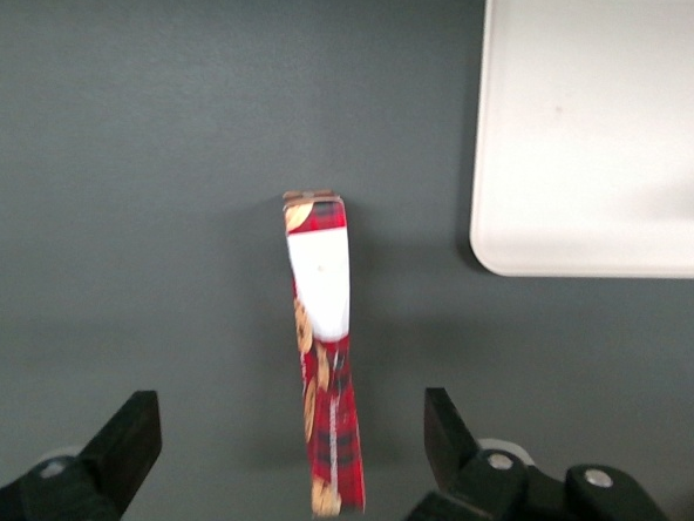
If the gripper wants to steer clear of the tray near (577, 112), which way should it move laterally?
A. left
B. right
A.
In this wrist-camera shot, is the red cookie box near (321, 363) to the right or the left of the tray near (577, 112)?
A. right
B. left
B.
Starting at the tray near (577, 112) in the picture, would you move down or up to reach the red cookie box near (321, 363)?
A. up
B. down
B.
